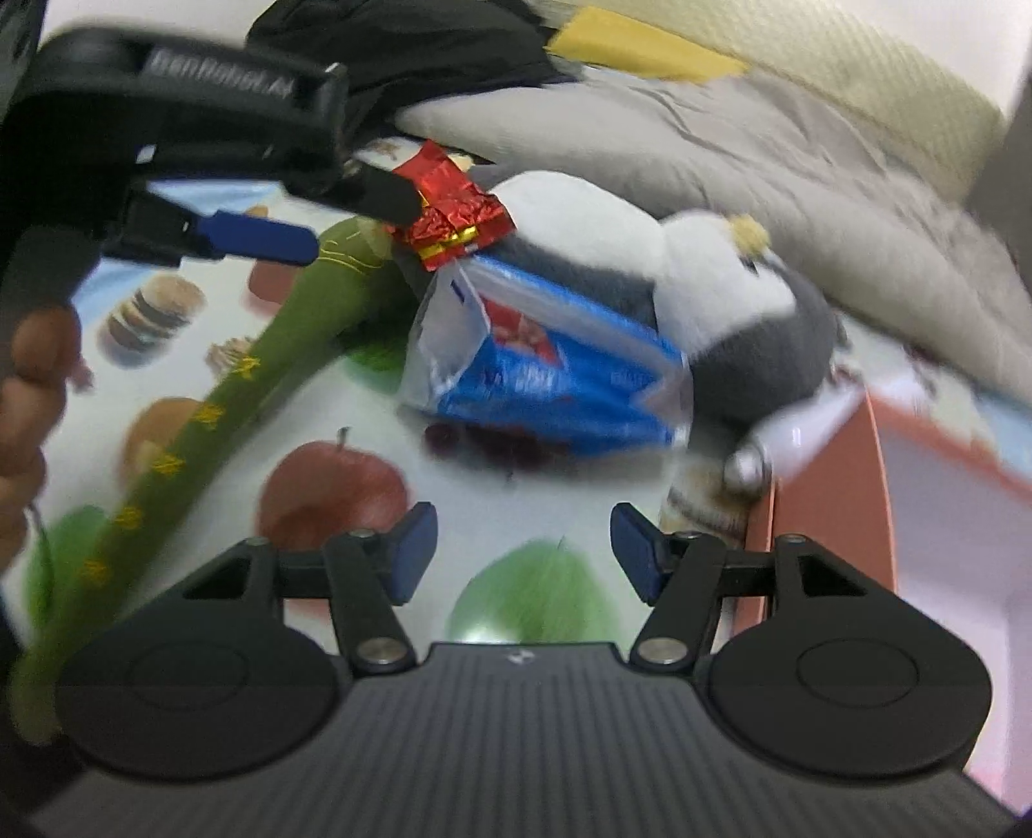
<question>What distance separates the blue plastic bag at pixel column 507, row 347 from the red packet at pixel column 460, row 219, in cm? Return JSON.</question>
<answer>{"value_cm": 7.3}</answer>
<question>How wide does the hand have to open to take the blue plastic bag, in cm? Return JSON.</question>
<answer>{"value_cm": 7.8}</answer>
<question>how long is the blue plastic bag actually, not in the image
Answer in cm. Return JSON.</question>
<answer>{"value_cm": 16.4}</answer>
